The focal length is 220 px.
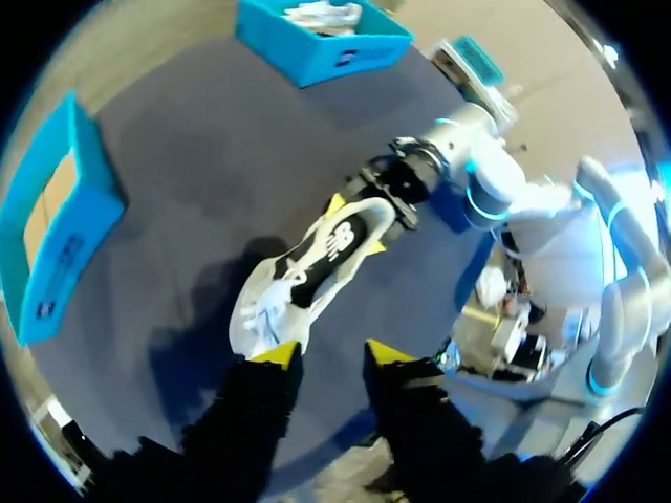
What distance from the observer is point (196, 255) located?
11.48 inches

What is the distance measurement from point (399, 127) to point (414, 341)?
0.492 meters

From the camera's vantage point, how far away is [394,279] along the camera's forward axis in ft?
1.352

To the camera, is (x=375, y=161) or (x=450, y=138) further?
(x=375, y=161)

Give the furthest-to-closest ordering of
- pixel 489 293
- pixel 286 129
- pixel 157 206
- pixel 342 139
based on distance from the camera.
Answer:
1. pixel 489 293
2. pixel 342 139
3. pixel 286 129
4. pixel 157 206

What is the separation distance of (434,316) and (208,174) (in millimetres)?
527

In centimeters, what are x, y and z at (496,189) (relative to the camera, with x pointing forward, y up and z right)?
(28.6, 11.3, 27.2)

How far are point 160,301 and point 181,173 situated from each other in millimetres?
209

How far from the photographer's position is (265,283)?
27.4 centimetres

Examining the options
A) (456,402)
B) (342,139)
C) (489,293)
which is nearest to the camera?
(342,139)

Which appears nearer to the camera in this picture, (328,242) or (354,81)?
(328,242)

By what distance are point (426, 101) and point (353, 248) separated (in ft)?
1.811

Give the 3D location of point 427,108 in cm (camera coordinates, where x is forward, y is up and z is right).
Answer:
(50.6, 43.9, 27.6)

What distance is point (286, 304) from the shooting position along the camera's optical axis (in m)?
0.258

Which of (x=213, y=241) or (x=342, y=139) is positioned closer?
(x=213, y=241)

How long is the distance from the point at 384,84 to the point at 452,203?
0.372 m

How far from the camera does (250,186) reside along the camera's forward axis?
1.073ft

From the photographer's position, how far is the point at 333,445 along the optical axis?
34.2cm

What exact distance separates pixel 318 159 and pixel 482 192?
30.6 cm

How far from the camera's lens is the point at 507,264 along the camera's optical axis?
1.937 meters

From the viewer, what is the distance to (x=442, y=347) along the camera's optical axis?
1004 millimetres

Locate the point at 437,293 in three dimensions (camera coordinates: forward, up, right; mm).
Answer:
(453, -83, 232)

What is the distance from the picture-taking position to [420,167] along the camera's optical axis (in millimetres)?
262
